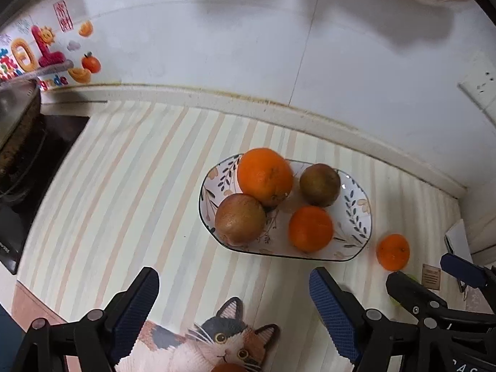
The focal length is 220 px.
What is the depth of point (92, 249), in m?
0.30
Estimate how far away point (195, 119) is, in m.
0.40
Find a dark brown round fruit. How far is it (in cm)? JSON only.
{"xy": [320, 182], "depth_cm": 28.8}
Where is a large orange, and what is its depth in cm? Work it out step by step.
Location: (264, 174)
Endpoints: (239, 160), (290, 191)
Apparent span = √((290 - 239)² + (191 - 160)²) = 60 px
Physical span ≈ 7.8 cm
Depth = focal length × physical span / apparent span = 220 × 7.8 / 60 = 28.6 cm
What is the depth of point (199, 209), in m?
0.33
